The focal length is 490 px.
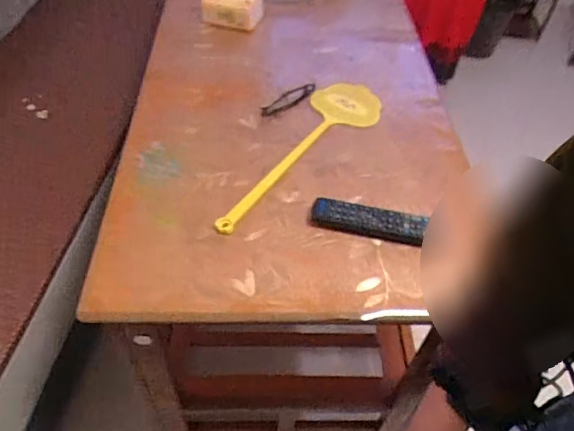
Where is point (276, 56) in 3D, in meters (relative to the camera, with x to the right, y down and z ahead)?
(-0.023, -0.354, 1.082)

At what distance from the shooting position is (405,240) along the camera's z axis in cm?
74.8

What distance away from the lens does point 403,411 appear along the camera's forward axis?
0.986 meters

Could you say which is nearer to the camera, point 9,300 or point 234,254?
point 234,254

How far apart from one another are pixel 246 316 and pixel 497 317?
1.100ft

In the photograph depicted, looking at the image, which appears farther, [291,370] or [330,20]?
[330,20]

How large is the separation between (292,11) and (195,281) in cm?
88.0

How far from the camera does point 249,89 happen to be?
102.7cm

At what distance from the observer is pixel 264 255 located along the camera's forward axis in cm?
73.4

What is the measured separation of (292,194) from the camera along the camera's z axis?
0.814 meters

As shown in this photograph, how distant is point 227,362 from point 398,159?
1.837 feet

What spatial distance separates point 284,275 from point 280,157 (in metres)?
0.257

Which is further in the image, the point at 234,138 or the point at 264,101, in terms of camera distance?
the point at 264,101

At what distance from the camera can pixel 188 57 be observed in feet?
3.480

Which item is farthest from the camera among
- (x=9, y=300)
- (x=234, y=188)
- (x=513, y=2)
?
(x=513, y=2)

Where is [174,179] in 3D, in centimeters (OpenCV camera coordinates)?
(-19.0, -6.0, 81.8)

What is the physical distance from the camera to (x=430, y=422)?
433mm

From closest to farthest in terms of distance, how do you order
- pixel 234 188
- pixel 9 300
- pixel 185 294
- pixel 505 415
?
pixel 505 415, pixel 185 294, pixel 234 188, pixel 9 300

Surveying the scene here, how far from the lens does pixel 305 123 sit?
94.2 centimetres

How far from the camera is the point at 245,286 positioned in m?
0.689

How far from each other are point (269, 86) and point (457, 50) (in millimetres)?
1269

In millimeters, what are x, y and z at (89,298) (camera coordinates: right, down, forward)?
(-266, 112, 657)

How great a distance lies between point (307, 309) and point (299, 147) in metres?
0.324
